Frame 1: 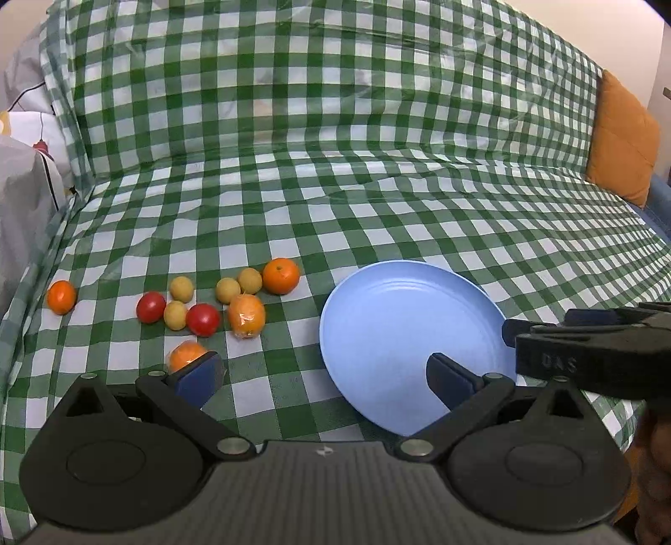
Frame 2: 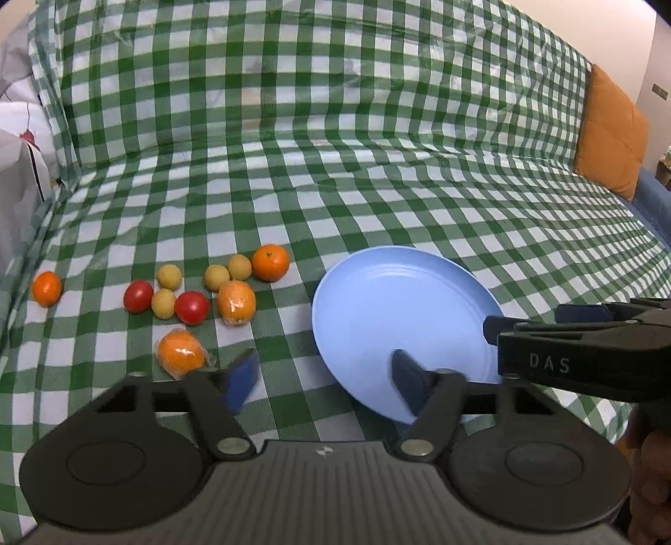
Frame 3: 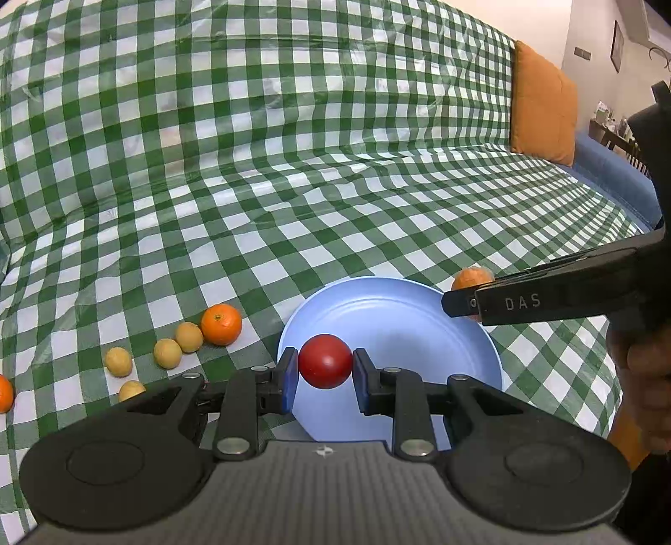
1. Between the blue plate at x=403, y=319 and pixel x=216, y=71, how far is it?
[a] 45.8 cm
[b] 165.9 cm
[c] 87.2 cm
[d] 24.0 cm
[a]
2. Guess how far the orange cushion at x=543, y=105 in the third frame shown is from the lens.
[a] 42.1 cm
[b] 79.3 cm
[b]
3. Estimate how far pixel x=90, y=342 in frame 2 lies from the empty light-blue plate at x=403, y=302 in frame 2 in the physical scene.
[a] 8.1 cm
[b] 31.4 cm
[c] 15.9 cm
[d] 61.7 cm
[b]
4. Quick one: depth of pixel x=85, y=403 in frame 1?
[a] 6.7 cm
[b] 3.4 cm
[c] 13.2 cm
[a]
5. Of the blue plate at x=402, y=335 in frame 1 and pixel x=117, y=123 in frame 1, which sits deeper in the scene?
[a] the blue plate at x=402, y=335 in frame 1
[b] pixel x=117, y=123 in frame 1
[b]
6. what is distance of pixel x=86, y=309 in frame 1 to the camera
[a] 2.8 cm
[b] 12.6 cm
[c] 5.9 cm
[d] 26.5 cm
[d]
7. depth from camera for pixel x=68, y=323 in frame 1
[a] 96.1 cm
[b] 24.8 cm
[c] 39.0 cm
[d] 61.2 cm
[b]
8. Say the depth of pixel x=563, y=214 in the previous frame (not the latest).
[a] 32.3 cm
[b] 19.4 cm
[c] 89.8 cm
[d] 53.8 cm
[d]
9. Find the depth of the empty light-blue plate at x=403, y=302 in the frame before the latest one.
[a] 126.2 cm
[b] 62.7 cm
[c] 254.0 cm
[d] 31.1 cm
[d]
